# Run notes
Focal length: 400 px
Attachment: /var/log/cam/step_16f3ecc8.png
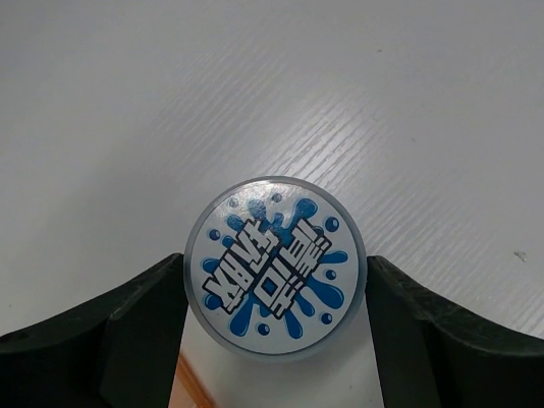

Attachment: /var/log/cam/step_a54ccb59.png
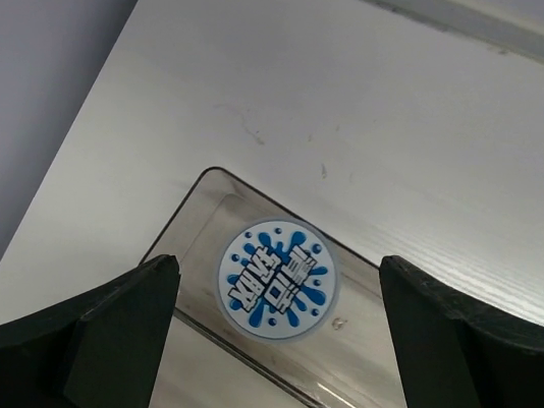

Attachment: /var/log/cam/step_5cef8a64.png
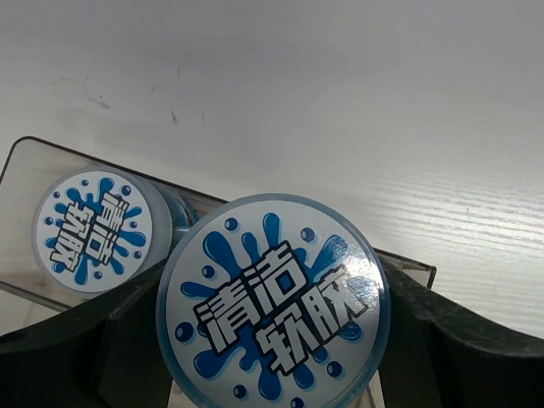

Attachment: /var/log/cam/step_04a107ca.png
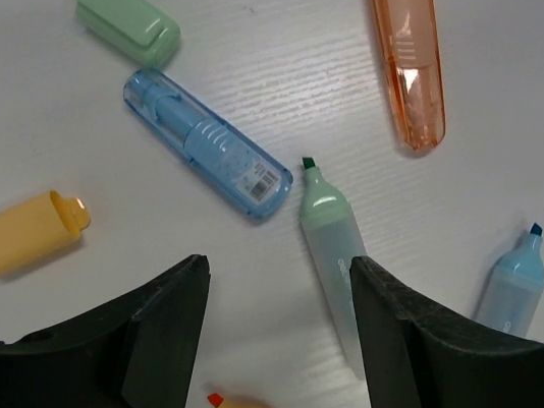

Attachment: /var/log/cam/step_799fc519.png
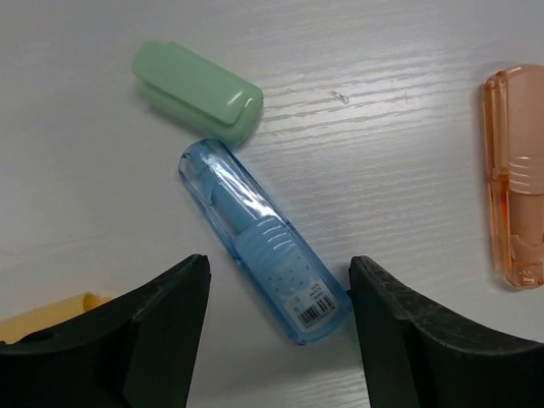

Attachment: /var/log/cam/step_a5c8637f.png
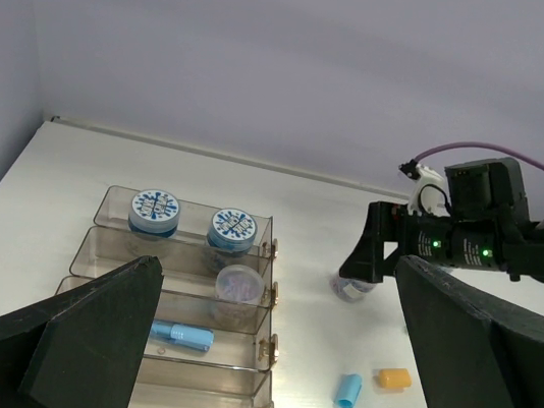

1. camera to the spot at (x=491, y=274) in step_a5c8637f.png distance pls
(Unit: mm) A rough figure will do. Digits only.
729
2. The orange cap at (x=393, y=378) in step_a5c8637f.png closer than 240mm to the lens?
nope
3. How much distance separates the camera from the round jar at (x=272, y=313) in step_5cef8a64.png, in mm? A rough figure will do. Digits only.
106
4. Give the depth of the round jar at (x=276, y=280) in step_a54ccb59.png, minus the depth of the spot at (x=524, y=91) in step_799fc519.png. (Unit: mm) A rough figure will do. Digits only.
54
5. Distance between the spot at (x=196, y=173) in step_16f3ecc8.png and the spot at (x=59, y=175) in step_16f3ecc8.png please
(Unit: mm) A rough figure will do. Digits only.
80
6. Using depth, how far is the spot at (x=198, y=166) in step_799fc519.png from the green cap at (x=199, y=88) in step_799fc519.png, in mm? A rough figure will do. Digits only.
27
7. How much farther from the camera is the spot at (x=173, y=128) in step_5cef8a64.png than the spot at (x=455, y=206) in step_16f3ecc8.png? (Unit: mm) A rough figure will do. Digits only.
82
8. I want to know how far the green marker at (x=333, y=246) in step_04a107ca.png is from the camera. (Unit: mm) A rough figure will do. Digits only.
177
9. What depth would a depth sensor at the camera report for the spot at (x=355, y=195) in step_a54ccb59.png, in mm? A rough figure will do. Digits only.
274
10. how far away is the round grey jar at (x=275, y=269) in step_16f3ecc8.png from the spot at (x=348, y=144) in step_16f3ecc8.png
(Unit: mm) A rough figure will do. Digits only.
95
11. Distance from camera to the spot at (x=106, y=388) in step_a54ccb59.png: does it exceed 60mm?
yep
